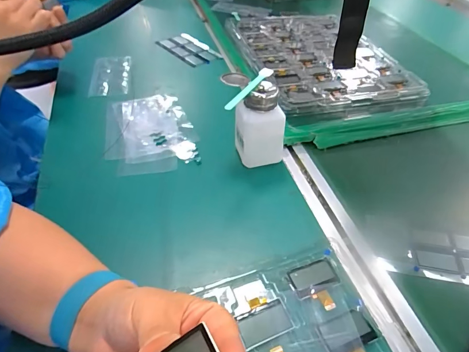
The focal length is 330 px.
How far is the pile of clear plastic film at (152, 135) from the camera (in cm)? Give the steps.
Edges: (105, 138), (198, 138)
Actual span ~ 13.2 cm
Span in the image = 198 - 105 = 93 px
Depth = focal length * actual span / span in the image = 330 * 13.2 / 93 = 46.8 cm
